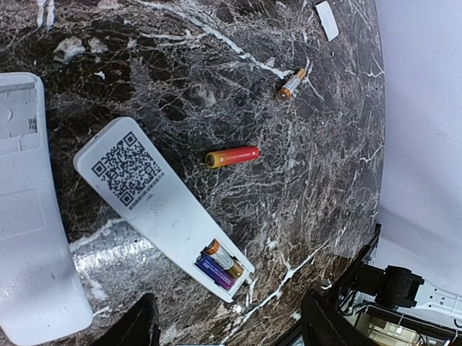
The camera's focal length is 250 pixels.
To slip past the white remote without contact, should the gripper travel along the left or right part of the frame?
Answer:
Right
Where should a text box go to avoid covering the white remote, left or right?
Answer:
Right
